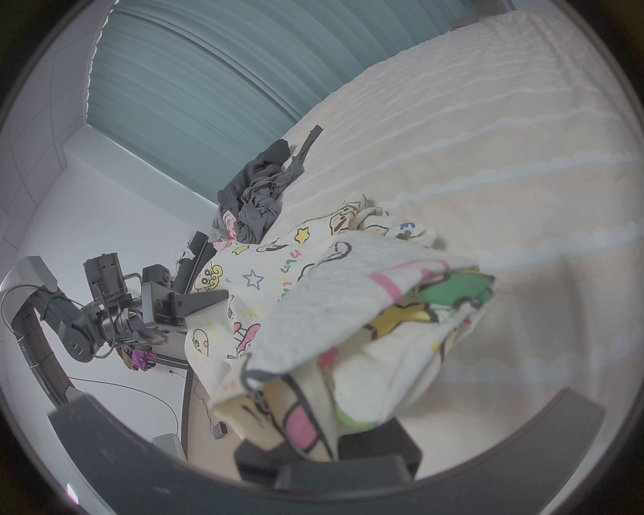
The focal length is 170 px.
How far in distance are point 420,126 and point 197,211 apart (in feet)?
8.105

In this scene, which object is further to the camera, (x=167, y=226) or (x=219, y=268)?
(x=167, y=226)

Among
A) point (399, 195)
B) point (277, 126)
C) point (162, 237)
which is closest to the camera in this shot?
point (399, 195)

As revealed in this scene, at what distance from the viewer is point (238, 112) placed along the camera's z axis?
1105mm

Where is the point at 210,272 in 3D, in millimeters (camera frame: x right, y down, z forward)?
(-141, 18, 199)

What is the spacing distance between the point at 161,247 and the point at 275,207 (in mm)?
2194

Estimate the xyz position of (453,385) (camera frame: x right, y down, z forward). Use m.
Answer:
(0.084, 0.082, 0.078)

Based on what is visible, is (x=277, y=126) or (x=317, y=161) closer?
(x=317, y=161)

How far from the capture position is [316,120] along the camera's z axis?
2.106ft

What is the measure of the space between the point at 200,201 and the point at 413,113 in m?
2.512

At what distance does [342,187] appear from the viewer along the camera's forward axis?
0.856 feet

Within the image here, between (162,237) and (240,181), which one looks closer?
(240,181)

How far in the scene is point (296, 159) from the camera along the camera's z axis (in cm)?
46.1

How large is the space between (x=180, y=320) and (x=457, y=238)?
29.8 cm

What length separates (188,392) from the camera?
1442 millimetres

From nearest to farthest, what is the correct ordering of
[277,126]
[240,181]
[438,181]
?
1. [438,181]
2. [240,181]
3. [277,126]

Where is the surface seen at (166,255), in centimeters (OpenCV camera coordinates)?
(-187.2, -3.0, 167.1)

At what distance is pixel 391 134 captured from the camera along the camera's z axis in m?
0.234

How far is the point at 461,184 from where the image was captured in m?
0.127

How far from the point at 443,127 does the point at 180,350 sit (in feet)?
9.048

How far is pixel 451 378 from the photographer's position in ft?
0.267

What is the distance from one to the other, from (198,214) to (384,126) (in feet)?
7.826

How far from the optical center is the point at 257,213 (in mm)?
385
